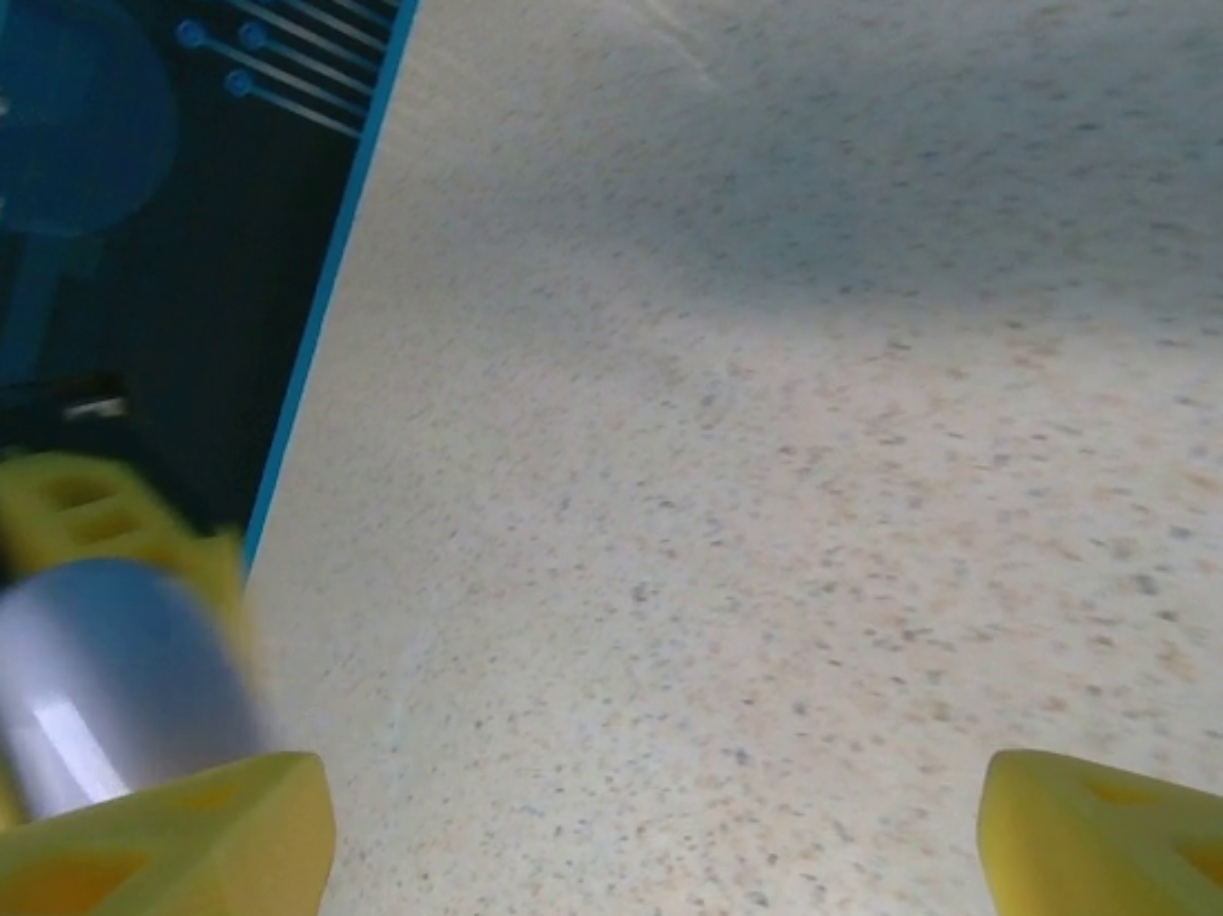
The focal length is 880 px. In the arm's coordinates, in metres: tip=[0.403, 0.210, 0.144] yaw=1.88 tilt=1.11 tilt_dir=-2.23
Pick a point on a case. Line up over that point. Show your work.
Case: at (101, 674)
Spot straight below the gripper: (1147, 794)
Gap right in the image ≈ -0.042 m
Gap up in the image ≈ 0.013 m
Image right, in the arm's axes = (cos(yaw), sin(yaw)) = (cos(1.88), sin(1.88)) = (-0.304, 0.953)
Image up, in the arm's axes = (-sin(yaw), cos(yaw)) = (-0.953, -0.304)
Move = gap right * image right + gap up * image up = -0.042 * (-0.304, 0.953) + 0.013 * (-0.953, -0.304) = (0.000, -0.044) m
New position = tip + move = (0.403, 0.210) + (0.000, -0.044) = (0.403, 0.166) m
Distance to move = sqrt(0.000^2 + (-0.044)^2) = 0.044 m
Lined up before moving (within 0.02 m)? 0.044 >= 0.02, so no
